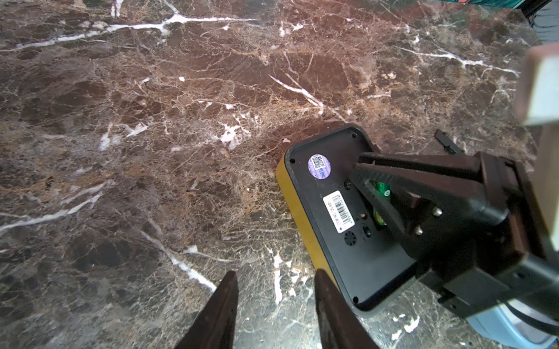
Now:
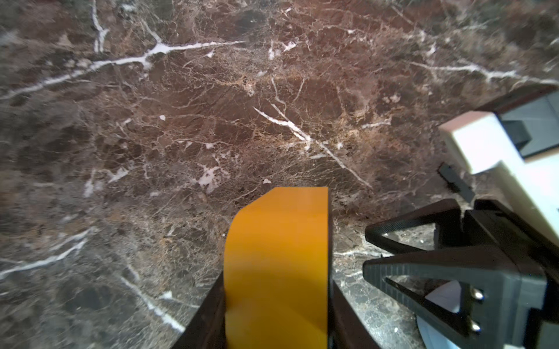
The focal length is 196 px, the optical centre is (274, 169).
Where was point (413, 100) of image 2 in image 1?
[407, 78]
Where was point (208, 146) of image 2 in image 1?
[228, 106]
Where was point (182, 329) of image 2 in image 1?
[209, 285]
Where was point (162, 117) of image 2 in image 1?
[182, 78]
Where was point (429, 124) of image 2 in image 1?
[422, 98]
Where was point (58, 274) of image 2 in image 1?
[69, 229]
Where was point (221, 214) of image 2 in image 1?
[245, 169]
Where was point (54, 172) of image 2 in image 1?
[67, 124]
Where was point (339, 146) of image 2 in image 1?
[349, 112]
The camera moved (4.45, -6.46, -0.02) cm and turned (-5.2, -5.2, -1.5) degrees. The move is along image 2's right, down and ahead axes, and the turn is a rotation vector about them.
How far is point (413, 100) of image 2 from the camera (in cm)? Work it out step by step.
In image 1: (407, 78)
Lens distortion: small, but non-square pixels can throw off triangulation
Depth ≈ 27.5 cm
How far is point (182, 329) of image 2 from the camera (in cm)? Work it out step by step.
In image 1: (209, 285)
Lens distortion: small, but non-square pixels can throw off triangulation
Depth ≈ 18.5 cm
